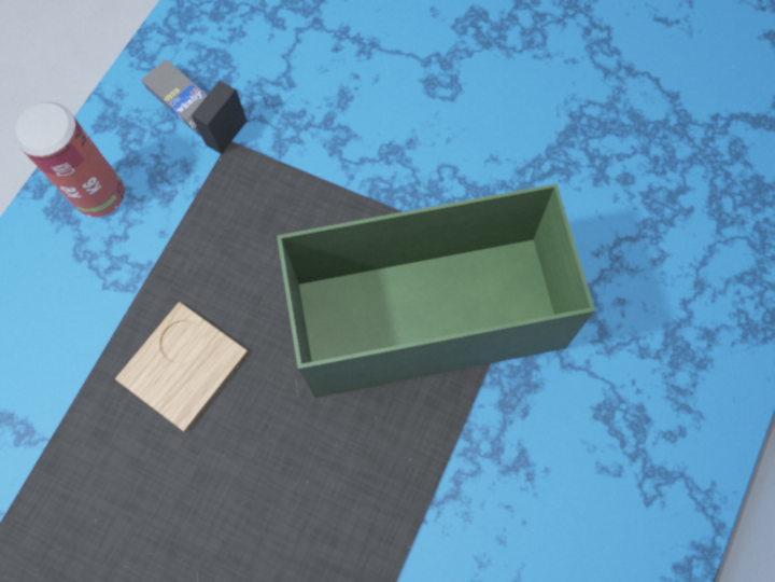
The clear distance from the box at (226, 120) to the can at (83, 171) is 9.1cm.
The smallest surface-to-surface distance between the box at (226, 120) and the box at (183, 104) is 0.7cm.
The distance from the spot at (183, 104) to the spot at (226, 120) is 6.5cm.
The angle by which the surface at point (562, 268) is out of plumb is 0 degrees.
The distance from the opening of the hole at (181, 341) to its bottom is 0.3cm.
